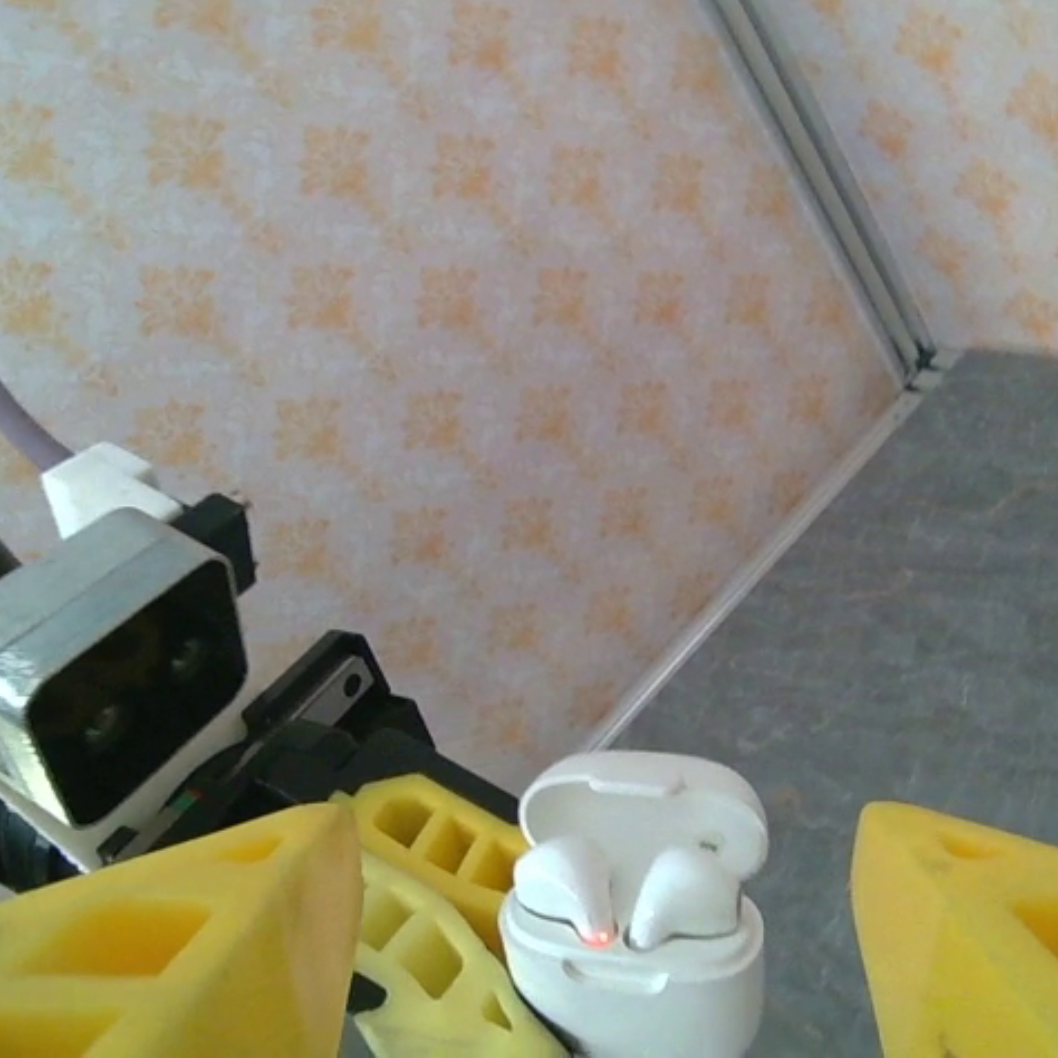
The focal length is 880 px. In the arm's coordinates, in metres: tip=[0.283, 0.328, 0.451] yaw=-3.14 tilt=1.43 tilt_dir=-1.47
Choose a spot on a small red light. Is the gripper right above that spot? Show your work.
Small red light: at (592, 938)
Going straight down, the gripper lands: below the picture
Error right in the picture: about -0.033 m
Error up in the picture: about 0.019 m
Picture right, in the arm's axes = (cos(yaw), sin(yaw)) = (cos(-3.14), sin(-3.14)) = (-1.000, -0.002)
Picture up, in the arm's axes = (-sin(yaw), cos(yaw)) = (0.002, -1.000)
Move = error right * picture right + error up * picture up = -0.033 * (-1.000, -0.002) + 0.019 * (0.002, -1.000) = (0.033, -0.019) m
New position = tip + move = (0.283, 0.328) + (0.033, -0.019) = (0.316, 0.309) m
Distance to move = sqrt(0.033^2 + (-0.019)^2) = 0.038 m
Lined up (within 0.02 m)? 0.038 >= 0.02, so no
